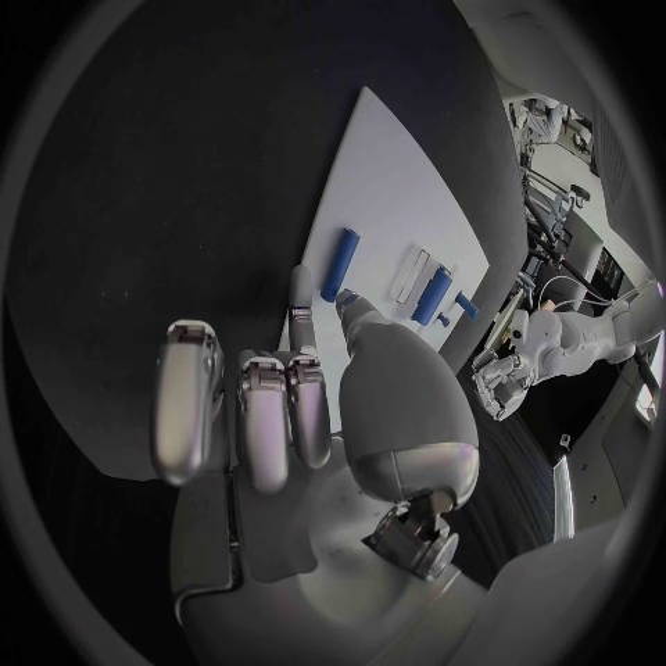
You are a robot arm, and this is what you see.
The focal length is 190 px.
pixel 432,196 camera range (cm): 15.4
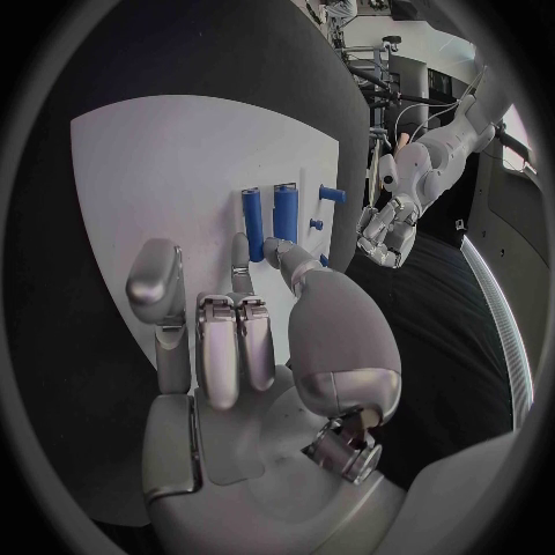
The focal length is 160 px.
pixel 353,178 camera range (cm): 41.4
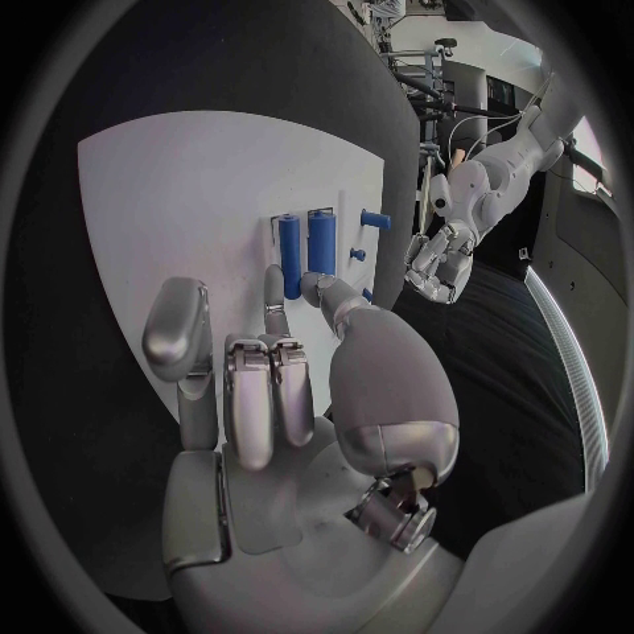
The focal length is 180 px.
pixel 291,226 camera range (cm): 11.7
